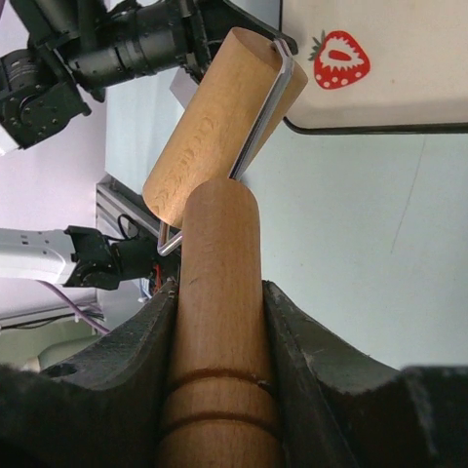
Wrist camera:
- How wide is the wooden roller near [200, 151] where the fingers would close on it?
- 30 millimetres.
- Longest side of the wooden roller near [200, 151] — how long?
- 96 millimetres.
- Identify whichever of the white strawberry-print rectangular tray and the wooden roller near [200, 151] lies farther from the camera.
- The white strawberry-print rectangular tray.
